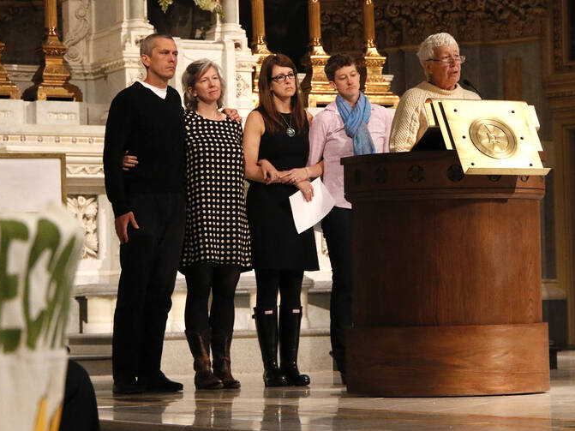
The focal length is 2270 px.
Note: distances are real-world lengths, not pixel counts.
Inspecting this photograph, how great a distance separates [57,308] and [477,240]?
249 inches

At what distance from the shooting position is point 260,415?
684cm

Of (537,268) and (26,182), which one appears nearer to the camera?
(537,268)

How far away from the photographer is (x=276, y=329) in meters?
9.60

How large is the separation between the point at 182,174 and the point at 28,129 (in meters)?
5.39

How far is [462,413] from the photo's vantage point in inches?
257

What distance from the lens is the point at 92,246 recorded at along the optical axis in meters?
14.9

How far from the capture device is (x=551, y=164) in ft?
72.8

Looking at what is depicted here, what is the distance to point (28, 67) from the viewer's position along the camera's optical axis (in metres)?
17.9

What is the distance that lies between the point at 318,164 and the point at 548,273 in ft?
41.2

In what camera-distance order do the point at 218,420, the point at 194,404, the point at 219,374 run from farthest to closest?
the point at 219,374
the point at 194,404
the point at 218,420

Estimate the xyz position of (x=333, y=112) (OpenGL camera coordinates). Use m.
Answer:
(0.20, 0.45, -9.88)

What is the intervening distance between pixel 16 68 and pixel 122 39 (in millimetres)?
1973

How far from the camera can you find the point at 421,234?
25.7ft

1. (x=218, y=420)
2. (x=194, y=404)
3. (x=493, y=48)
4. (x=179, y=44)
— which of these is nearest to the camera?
(x=218, y=420)

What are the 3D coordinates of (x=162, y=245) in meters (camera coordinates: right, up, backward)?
(-0.50, -0.12, -9.14)

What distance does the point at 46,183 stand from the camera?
12378 mm

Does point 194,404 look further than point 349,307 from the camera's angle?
No

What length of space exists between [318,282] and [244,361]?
2.08 m

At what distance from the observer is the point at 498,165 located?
7.69m

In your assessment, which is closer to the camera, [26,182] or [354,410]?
[354,410]

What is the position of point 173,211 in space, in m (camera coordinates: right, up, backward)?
(-0.46, 0.02, -9.15)

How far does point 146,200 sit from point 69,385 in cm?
714
